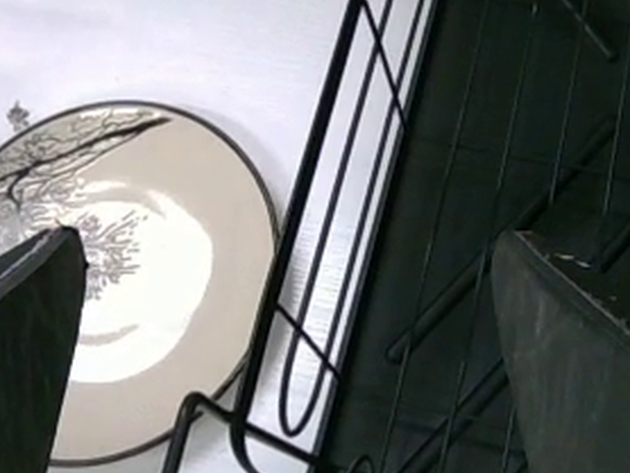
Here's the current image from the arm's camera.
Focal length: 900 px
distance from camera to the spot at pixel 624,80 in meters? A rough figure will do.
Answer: 0.49
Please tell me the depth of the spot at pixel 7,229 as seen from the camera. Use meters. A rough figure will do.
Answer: 0.54
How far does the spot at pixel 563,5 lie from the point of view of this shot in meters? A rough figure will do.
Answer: 0.51
